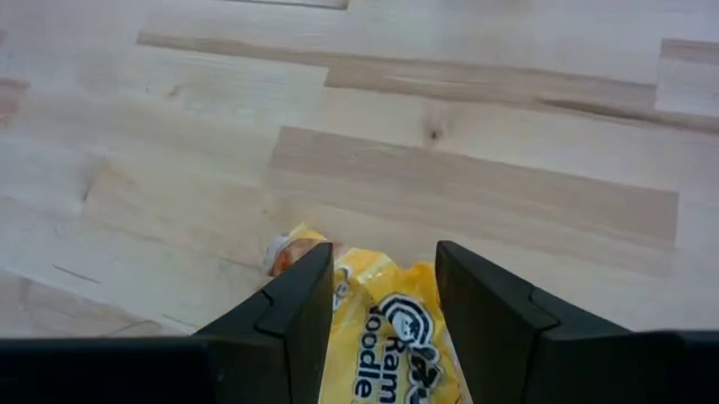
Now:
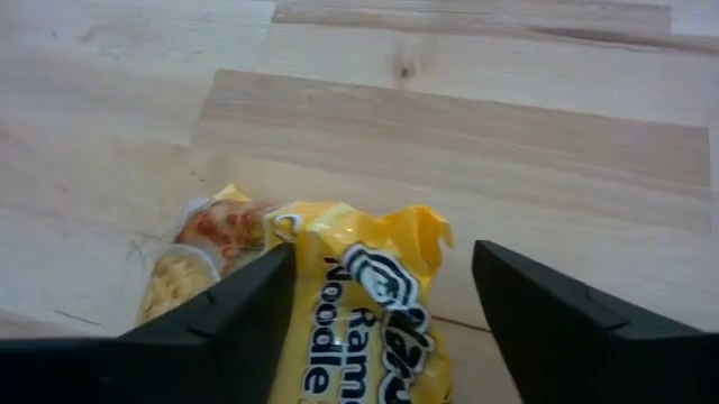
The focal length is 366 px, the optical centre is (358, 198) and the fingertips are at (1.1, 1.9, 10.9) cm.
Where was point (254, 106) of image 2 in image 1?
[312, 158]
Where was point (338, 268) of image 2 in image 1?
[378, 307]
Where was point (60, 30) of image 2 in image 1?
[151, 87]
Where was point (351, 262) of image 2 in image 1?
[386, 308]
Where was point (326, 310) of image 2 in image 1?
[369, 336]
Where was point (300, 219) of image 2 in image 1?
[351, 271]
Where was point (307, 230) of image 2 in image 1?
[356, 280]
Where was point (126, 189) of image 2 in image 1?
[212, 222]
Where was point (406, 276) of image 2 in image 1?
[425, 317]
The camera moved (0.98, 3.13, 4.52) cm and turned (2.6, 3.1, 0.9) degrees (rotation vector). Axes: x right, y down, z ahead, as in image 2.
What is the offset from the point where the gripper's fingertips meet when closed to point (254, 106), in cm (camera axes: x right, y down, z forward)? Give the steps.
In image 1: (312, 158)
Lens distortion: small
With the camera's turn undone = (312, 158) rotated by (-2.6, -3.1, -0.9) degrees = (291, 175)
Shift in y = 175 − 106 = 69 px
Pixels from centre = 175 − 198 = -23 px
Depth = (focal length × move down − pixels from centre × move ahead) ÷ shift = (366 × 3.13 − (-23) × 4.52) ÷ 69 = (1145.58 − (-103.96)) ÷ 69 = 1249.54 ÷ 69 = 18.1 cm
Right of the camera = (x − centre x) × depth ÷ focal length = (254 − 358) × 18.1 ÷ 366 = -5.1 cm
Down from the camera = (y − centre y) × depth ÷ focal length = (106 − 198) × 18.1 ÷ 366 = -4.5 cm
Offset = (right, down, depth) − fingertips = (-5.1, -4.5, 18.1) − (1.1, 1.9, 10.9) = (-6.2, -6.4, 7.2) cm
Between the fingers? no
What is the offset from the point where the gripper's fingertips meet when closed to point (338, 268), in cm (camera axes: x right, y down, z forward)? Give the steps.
In image 1: (378, 307)
Lens distortion: small
With the camera's turn undone = (378, 307) rotated by (-2.6, -3.1, -0.9) degrees = (360, 325)
Shift in y = 325 − 268 = 57 px
Pixels from centre = 325 − 198 = 127 px
Depth = (focal length × move down − pixels from centre × move ahead) ÷ shift = (366 × 3.13 − 127 × 4.52) ÷ 57 = (1145.58 − 574.04) ÷ 57 = 571.54 ÷ 57 = 10.0 cm
Right of the camera = (x − centre x) × depth ÷ focal length = (338 − 358) × 10.0 ÷ 366 = -0.5 cm
Down from the camera = (y − centre y) × depth ÷ focal length = (268 − 198) × 10.0 ÷ 366 = 1.9 cm
Offset = (right, down, depth) − fingertips = (-0.5, 1.9, 10.0) − (1.1, 1.9, 10.9) = (-1.6, 0.0, -0.9) cm
Between the fingers? yes
